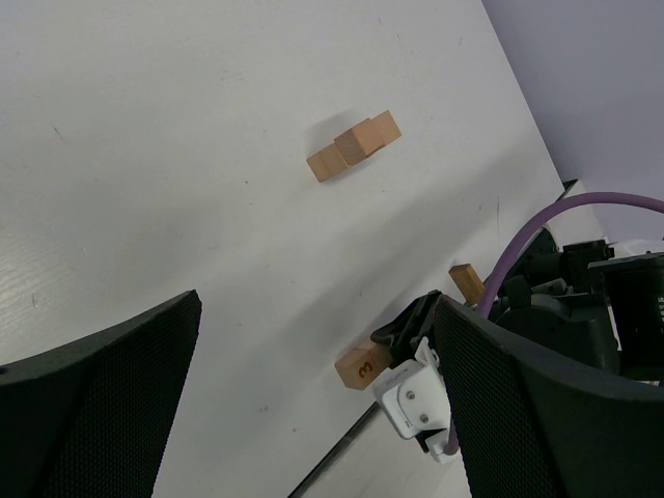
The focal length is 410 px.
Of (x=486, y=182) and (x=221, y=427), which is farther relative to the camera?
(x=486, y=182)

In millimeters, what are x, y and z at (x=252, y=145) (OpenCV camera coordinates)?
(-81, -110, 423)

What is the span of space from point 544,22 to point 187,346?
83.3cm

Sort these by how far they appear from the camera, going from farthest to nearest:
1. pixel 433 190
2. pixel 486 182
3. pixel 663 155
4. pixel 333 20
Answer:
pixel 663 155 → pixel 486 182 → pixel 433 190 → pixel 333 20

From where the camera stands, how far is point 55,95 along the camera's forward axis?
1.078ft

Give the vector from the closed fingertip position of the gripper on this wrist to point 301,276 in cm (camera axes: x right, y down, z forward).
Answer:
(-2.5, 0.9, 28.2)

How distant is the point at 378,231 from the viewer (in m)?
0.501

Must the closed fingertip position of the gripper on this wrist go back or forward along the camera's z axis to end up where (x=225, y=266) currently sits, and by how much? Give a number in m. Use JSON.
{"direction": "forward", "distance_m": 0.237}

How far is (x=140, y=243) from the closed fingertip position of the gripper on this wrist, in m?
0.255

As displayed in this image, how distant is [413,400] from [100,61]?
14.98 inches

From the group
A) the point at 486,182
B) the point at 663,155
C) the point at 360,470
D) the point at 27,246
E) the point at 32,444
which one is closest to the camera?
the point at 32,444

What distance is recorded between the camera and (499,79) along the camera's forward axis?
713 mm

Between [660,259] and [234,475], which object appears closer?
[660,259]

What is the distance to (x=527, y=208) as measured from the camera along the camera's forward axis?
2.295ft

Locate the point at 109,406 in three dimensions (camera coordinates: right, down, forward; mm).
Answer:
(-50, 35, 90)

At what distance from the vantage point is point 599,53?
678 mm

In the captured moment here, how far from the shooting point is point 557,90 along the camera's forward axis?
74.8 cm

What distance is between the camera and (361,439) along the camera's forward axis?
0.436 meters

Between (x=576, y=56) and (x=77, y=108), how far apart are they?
0.770 m

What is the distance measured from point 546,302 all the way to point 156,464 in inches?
9.46

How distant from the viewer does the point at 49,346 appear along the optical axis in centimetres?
30.1

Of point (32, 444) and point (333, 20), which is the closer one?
point (32, 444)

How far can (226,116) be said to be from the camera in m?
0.411

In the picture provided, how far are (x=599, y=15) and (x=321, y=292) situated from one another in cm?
65.4

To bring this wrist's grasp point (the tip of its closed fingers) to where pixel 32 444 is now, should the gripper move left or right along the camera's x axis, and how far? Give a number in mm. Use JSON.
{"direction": "left", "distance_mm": 44}

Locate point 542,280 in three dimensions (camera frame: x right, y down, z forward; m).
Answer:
(0.324, 0.044, 0.617)

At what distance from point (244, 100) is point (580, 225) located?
689mm
